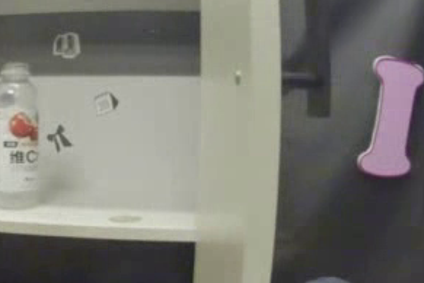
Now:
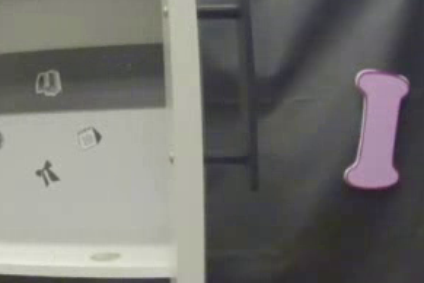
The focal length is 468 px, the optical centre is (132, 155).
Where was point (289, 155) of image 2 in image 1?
[305, 137]
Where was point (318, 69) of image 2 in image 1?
[337, 52]
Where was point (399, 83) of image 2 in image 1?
[416, 72]
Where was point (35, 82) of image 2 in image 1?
[53, 44]
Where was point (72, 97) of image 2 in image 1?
[90, 60]
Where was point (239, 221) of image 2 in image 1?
hidden
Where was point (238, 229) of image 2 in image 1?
hidden
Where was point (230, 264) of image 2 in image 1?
hidden
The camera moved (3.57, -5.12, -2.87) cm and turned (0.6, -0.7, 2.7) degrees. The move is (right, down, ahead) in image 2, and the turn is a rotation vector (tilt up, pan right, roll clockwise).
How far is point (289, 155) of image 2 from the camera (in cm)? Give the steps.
Same point in image 1: (305, 137)
Lens distortion: too large to triangulate
Estimated depth: about 101.2 cm
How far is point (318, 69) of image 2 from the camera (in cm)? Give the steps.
Same point in image 1: (337, 52)
Lens distortion: too large to triangulate
Estimated depth: about 98.8 cm
